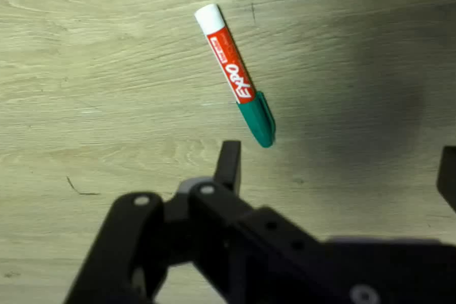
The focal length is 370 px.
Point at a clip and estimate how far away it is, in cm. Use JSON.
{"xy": [268, 113], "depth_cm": 33.1}
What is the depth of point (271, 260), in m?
0.08
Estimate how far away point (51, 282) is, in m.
0.53
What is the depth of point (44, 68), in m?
0.34
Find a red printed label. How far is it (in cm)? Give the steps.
Pixel: (232, 66)
Edge pixels: (216, 32), (249, 101)
Span in pixels = sqrt((249 - 216)^2 + (101 - 32)^2) = 76 px
Physical span ≈ 6.5 cm
Depth = focal length * physical span / span in pixels = 370 * 6.5 / 76 = 31.6 cm
